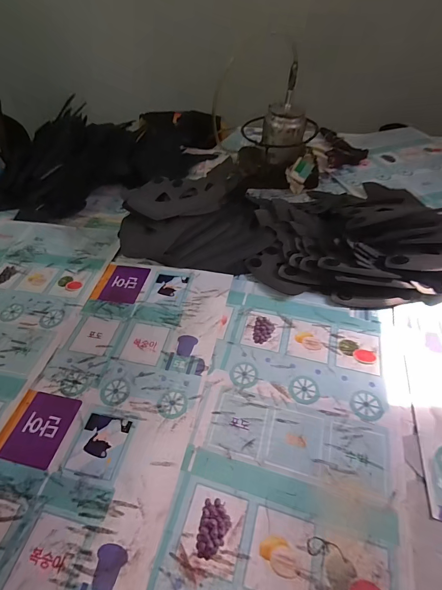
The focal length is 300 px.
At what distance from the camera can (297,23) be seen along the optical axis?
63.1cm

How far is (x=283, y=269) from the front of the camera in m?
0.542

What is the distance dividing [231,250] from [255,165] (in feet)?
1.182

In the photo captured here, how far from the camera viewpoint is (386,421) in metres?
0.382

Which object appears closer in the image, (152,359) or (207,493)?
(207,493)

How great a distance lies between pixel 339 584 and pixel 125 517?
221 millimetres

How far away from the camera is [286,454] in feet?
1.189

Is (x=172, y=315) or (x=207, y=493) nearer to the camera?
(x=207, y=493)

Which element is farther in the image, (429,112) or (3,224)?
(429,112)

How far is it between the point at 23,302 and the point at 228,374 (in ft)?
1.306

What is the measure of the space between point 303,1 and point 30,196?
72.0 centimetres

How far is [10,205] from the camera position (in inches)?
29.00

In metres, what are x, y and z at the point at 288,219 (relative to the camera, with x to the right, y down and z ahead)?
(0.135, -0.149, 0.601)

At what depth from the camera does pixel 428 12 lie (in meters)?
1.678

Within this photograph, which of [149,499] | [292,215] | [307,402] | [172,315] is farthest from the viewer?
[292,215]

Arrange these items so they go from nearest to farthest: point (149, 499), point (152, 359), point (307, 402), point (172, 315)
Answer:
point (149, 499) → point (307, 402) → point (152, 359) → point (172, 315)

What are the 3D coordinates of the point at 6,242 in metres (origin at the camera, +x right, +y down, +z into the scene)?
(-0.478, -0.117, 0.675)

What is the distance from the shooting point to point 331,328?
1.563 ft

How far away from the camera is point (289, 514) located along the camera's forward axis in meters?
0.324

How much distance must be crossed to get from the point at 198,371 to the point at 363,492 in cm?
24.1

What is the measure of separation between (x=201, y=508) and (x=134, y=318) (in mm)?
287

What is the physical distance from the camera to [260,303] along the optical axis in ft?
1.701

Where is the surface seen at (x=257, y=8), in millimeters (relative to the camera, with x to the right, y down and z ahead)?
(74, -576, 609)
